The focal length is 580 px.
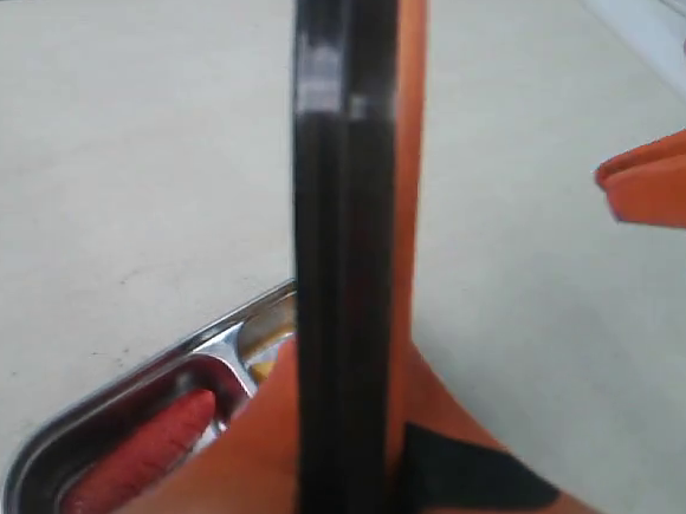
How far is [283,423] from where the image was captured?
0.275 ft

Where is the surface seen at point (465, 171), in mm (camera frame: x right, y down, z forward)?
(118, -82, 558)

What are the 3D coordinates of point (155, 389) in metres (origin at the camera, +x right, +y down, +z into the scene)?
(-0.105, 0.074, 0.333)

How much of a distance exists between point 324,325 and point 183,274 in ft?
1.190

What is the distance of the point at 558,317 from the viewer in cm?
50.0

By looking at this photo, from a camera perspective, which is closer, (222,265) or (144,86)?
(222,265)

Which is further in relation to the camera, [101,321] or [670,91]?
[670,91]

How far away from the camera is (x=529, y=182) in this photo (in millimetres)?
579

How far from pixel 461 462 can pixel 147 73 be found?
495mm

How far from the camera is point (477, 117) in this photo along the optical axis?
1.994 feet

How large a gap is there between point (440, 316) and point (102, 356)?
245 millimetres

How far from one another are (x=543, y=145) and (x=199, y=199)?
1.224 ft

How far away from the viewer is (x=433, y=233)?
50.4 centimetres

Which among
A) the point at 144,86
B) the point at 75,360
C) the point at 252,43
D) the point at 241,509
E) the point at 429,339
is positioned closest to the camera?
the point at 241,509

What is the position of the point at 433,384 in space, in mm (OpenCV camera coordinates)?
(15, 21, 96)

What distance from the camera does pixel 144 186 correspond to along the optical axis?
439 millimetres

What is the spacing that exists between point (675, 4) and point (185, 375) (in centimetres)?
89.0

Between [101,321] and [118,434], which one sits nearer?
[118,434]

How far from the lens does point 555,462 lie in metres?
0.429

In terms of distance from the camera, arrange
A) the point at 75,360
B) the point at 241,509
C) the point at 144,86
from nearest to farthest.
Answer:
the point at 241,509, the point at 75,360, the point at 144,86

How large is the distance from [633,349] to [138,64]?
1.609 ft

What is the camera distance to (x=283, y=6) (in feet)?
1.980

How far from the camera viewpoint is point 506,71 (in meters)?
0.669
